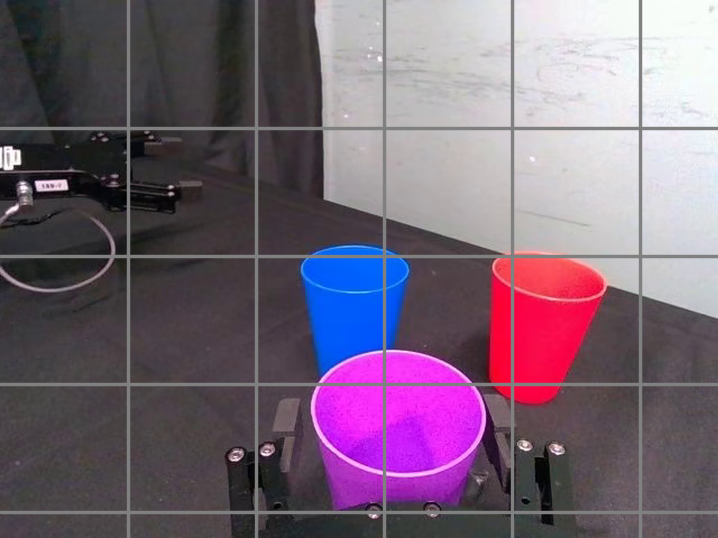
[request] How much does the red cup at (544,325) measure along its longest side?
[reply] 9.4 centimetres.
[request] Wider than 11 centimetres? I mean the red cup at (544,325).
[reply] No.
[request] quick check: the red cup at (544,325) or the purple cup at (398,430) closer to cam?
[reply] The purple cup.
